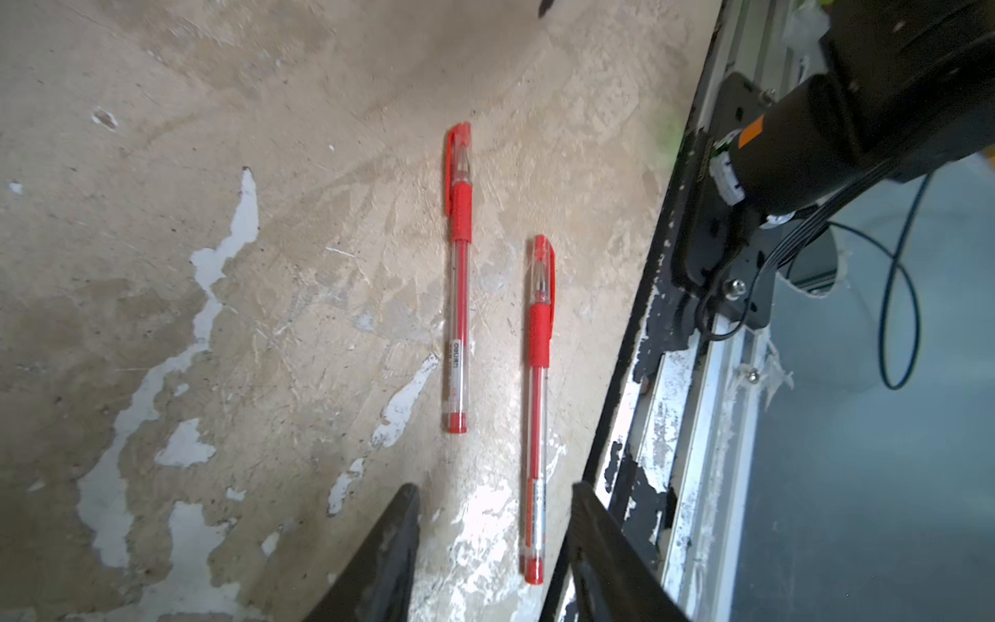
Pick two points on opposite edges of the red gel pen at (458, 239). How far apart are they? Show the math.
Real size ~ 14.6 cm
Opposite edges: (458, 124), (458, 433)
Apparent size = 433 - 124 = 309 px
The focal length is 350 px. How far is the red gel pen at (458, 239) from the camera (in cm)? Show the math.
Depth = focal length * real size / apparent size = 350 * 14.6 / 309 = 16.5 cm
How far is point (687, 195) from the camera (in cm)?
24.1
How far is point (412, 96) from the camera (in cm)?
19.1
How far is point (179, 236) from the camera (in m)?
0.140
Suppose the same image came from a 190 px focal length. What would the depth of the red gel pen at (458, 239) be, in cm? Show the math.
Depth = focal length * real size / apparent size = 190 * 14.6 / 309 = 9.0 cm
